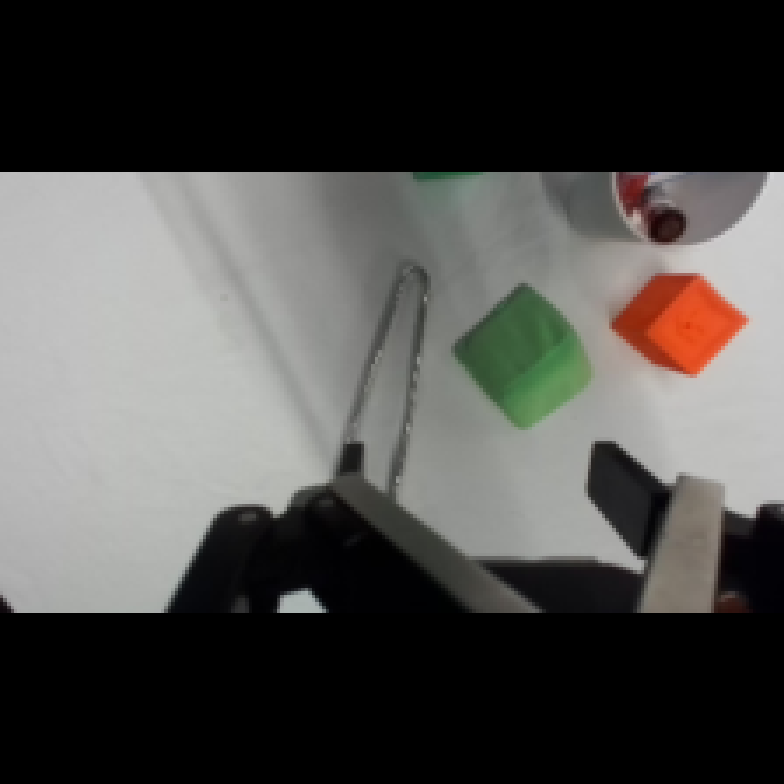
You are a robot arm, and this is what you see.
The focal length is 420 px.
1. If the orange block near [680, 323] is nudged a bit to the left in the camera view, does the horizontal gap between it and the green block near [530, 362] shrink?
yes
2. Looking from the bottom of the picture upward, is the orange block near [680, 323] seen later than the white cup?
no
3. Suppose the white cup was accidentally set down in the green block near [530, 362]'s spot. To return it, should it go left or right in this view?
right
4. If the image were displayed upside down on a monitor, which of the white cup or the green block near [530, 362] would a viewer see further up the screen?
the green block
